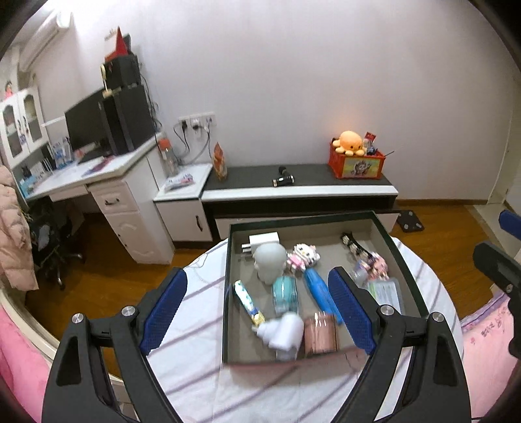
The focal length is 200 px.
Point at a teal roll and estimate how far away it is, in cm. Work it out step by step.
Pixel: (285, 295)
Edge pixels: (272, 296), (297, 293)
Size in the image = √((297 − 272)² + (296 − 293)²) = 25 px
Physical size ≈ 3.2 cm
Depth = focal length × physical size / size in the image = 200 × 3.2 / 25 = 25.6 cm
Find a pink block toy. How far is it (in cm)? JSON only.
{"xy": [304, 257], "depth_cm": 31.1}
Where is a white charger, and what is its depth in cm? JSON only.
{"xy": [262, 237], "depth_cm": 32.6}
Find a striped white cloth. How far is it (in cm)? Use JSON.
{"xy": [195, 342], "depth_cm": 23.8}
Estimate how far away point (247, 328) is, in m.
0.252
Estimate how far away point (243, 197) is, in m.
1.039
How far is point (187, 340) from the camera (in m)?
0.239
